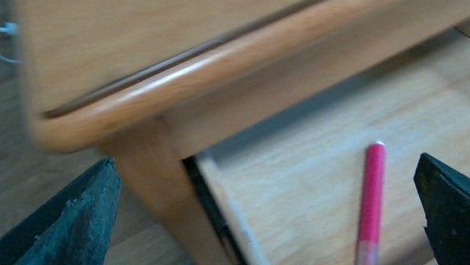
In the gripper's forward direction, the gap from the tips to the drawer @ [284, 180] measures 170 millimetres.
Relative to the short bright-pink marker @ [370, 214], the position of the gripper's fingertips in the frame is higher.
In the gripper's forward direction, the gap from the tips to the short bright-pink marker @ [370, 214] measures 131 millimetres.
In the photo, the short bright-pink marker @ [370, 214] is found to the right of the gripper.
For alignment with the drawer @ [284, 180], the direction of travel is right.
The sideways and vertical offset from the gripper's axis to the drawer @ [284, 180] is 42 millimetres to the right and 160 millimetres down.
